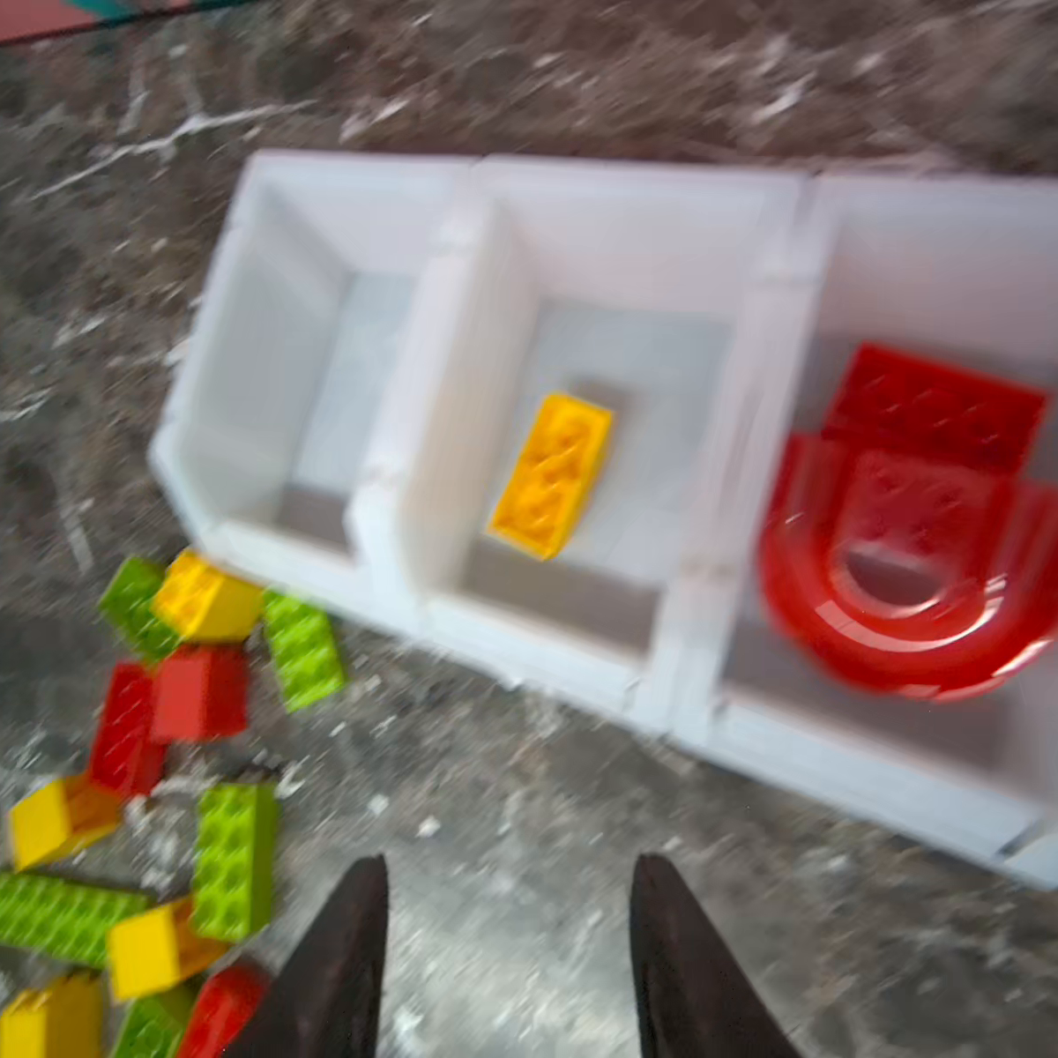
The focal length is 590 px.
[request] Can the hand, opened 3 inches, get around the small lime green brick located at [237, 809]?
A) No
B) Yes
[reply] B)
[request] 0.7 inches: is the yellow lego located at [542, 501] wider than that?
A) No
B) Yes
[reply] B)
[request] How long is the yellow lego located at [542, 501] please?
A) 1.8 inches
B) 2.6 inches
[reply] B)
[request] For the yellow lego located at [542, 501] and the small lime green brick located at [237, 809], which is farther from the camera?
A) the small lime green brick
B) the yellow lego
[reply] A)
